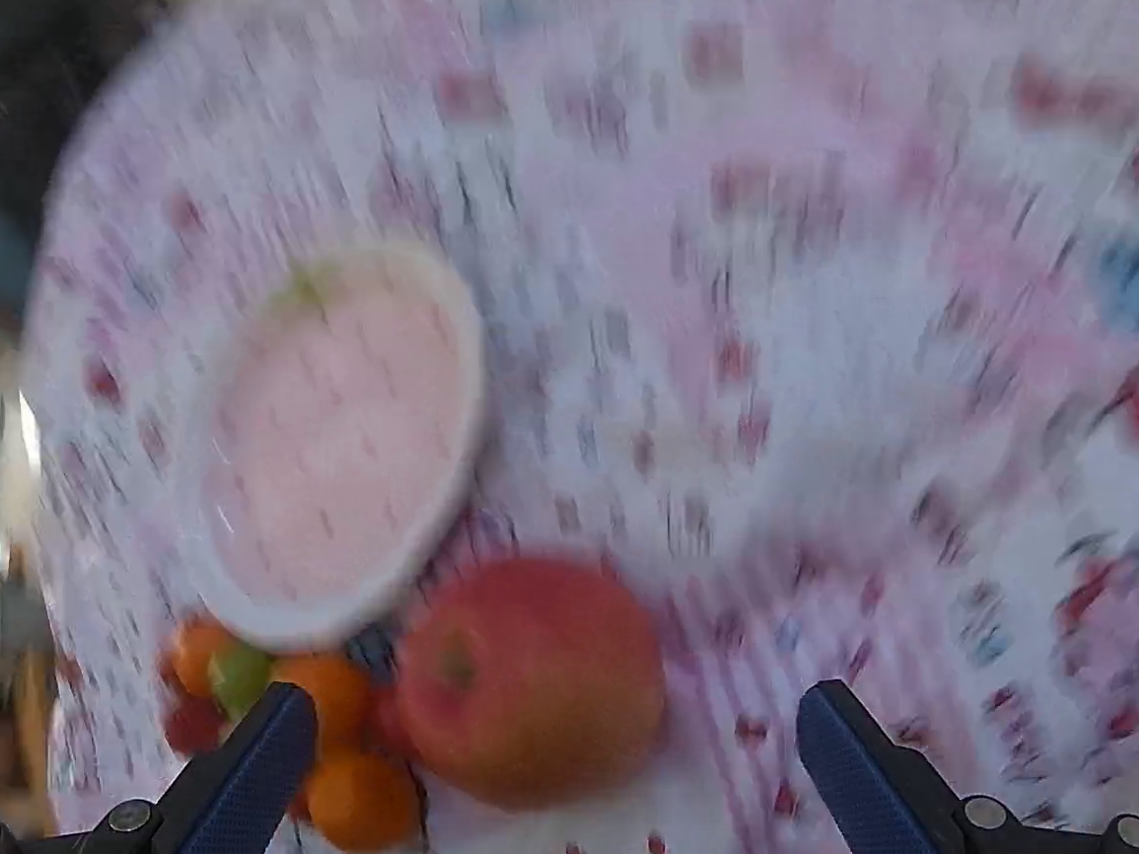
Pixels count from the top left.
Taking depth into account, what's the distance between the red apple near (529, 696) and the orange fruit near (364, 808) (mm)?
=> Somewhere around 91 mm.
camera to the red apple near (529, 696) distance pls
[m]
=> It's 0.140 m away.
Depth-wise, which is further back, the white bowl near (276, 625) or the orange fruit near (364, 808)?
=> The more distant is the white bowl.
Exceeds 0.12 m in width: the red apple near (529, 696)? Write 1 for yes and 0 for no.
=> 0
